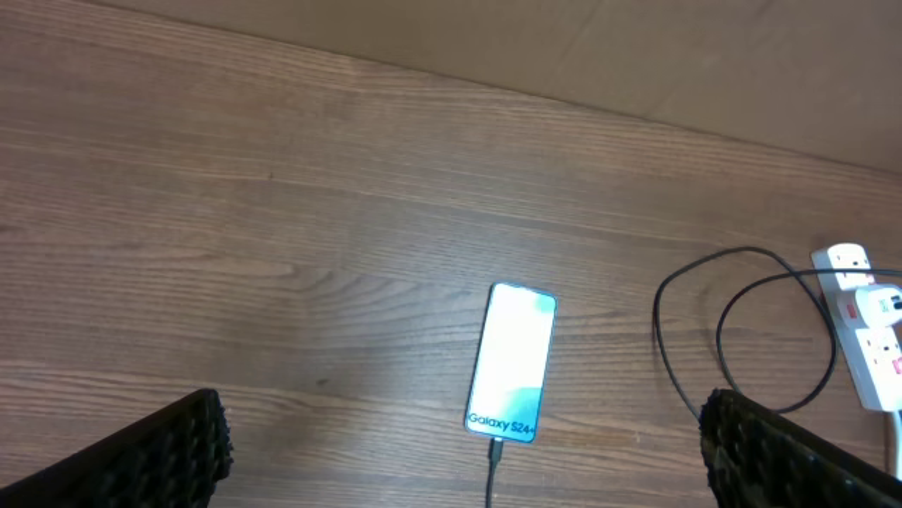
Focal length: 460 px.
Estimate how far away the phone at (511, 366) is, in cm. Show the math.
Actual size ≈ 15.7 cm
Edge pixels: (498, 436), (527, 288)
Size in pixels = sqrt((527 - 498)^2 + (436 - 288)^2) = 151 px
Distance = focal length * actual size / size in pixels = 460 * 15.7 / 151 = 47.8 cm
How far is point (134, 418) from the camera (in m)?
0.414
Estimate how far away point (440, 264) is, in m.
0.501
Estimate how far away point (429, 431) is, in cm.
46.2
